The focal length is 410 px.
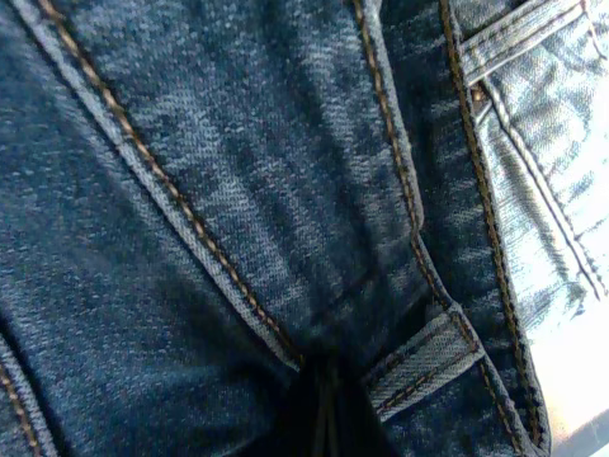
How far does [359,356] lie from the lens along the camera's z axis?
0.105 m

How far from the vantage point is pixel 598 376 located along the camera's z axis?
34.5cm

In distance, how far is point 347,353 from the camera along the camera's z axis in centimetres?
10.5

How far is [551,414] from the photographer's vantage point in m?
0.336

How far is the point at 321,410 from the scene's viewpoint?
7.0cm
